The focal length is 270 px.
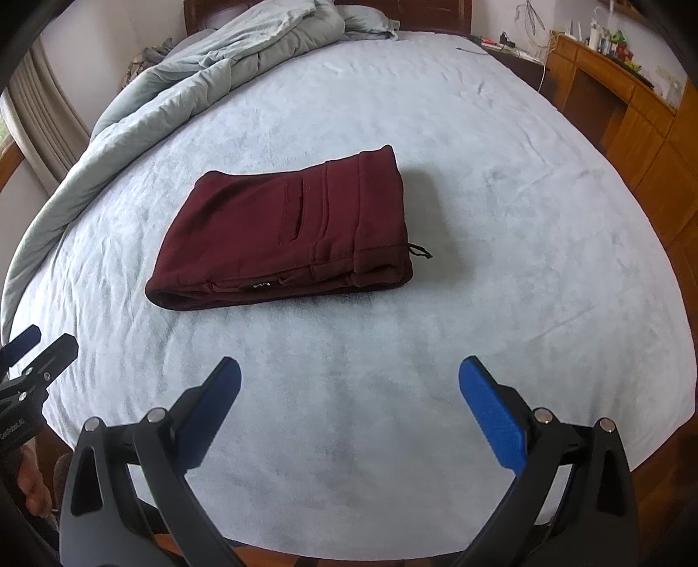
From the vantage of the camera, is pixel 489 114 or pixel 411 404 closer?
pixel 411 404

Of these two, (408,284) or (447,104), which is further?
(447,104)

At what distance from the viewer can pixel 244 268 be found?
0.243m

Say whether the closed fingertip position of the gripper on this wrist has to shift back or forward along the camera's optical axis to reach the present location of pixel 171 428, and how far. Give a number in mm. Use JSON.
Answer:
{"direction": "back", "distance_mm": 68}

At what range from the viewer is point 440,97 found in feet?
1.549

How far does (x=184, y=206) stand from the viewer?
316 millimetres

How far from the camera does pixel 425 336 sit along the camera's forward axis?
245mm

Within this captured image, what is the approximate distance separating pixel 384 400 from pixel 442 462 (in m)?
0.081

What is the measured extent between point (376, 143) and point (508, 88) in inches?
22.07

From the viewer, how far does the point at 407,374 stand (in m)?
0.231

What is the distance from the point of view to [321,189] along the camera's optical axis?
28.0cm

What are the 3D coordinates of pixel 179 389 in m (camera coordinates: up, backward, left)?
(-0.109, -0.235, 0.185)

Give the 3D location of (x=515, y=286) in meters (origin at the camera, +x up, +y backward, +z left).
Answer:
(0.003, -0.258, -0.183)

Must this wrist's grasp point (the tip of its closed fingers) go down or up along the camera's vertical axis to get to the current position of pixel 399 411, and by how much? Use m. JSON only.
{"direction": "down", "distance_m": 0.071}

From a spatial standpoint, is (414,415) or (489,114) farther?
(489,114)

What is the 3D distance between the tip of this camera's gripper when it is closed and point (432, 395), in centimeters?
13.1

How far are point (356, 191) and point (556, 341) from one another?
0.272m

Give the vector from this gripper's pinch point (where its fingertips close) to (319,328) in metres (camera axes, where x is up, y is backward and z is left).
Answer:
(-0.001, -0.128, 0.030)

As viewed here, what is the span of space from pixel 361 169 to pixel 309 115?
30.7cm

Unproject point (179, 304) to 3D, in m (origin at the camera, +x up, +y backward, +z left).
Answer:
(-0.018, -0.274, 0.202)

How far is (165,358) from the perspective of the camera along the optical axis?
25.2 centimetres

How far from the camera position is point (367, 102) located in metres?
0.475

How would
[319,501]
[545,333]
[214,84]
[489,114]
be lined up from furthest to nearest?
[214,84]
[489,114]
[545,333]
[319,501]

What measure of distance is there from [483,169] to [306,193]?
271 mm

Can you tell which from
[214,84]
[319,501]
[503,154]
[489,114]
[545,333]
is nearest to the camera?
[319,501]

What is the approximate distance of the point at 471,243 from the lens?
0.943 feet

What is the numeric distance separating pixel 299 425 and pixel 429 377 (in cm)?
12.5
